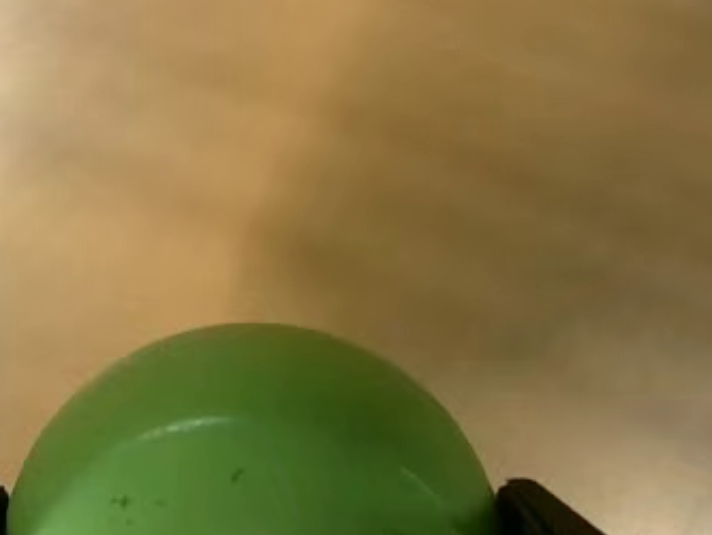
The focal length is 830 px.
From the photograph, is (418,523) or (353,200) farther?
(353,200)

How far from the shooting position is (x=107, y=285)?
14.2cm

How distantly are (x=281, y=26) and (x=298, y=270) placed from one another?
0.135ft

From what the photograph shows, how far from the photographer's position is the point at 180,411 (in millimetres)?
76

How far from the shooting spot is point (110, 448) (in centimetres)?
7.6

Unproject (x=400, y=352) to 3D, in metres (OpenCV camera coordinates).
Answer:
(0.008, 0.015, 0.151)

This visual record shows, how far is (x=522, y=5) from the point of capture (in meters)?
0.128

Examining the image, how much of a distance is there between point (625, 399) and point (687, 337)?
16mm

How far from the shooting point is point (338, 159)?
13.6cm

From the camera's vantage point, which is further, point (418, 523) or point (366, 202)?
point (366, 202)

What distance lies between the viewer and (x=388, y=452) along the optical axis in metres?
0.078

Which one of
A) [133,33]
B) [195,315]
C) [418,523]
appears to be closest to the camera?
[418,523]

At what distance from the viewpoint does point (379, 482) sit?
77 millimetres

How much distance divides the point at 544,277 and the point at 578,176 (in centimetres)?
1.8

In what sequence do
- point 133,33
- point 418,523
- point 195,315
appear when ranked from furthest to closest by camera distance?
point 195,315 → point 133,33 → point 418,523

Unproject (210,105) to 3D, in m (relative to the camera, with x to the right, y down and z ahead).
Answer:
(-0.023, -0.026, 0.131)

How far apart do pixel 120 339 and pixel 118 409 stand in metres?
0.069

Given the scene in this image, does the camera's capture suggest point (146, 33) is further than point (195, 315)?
No

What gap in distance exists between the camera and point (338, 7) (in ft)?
0.414

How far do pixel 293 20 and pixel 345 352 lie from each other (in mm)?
62

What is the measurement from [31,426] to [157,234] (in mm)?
47

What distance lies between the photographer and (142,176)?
0.134 m

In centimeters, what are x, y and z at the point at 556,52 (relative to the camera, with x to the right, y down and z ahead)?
(3.1, -3.3, 13.2)
